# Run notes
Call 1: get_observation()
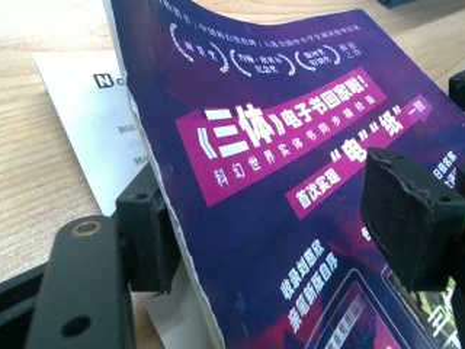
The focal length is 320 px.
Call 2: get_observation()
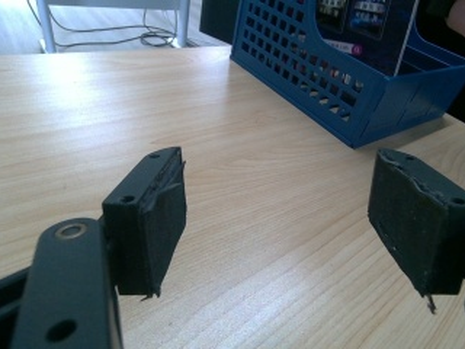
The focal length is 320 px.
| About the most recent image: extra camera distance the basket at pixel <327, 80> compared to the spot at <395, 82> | 5 cm |
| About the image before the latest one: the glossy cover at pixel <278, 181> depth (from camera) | 12 cm |
